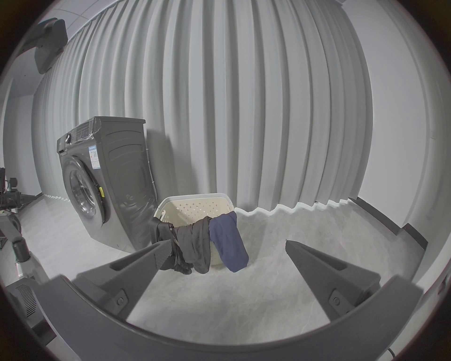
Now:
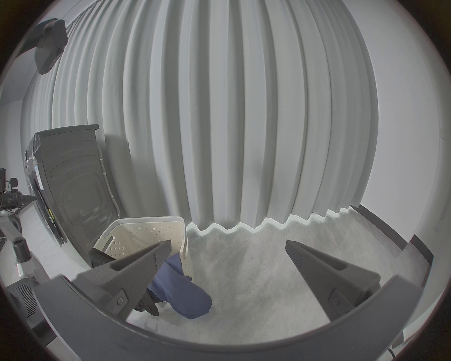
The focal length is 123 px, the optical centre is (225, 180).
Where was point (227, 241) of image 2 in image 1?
[248, 220]
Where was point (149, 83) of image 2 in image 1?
[188, 90]
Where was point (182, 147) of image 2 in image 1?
[216, 143]
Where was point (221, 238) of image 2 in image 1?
[243, 218]
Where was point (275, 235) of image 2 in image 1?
[287, 217]
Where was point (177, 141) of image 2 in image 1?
[213, 138]
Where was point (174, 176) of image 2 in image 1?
[209, 166]
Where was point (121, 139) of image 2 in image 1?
[161, 134]
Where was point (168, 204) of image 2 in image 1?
[199, 189]
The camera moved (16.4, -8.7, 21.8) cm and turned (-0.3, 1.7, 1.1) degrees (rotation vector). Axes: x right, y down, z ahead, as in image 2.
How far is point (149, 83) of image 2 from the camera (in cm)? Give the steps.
In image 1: (188, 90)
Lens distortion: too large to triangulate
Depth by eye ≈ 58.2 cm
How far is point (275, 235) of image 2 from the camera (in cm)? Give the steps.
In image 1: (287, 217)
Lens distortion: too large to triangulate
Depth by eye ≈ 83.3 cm
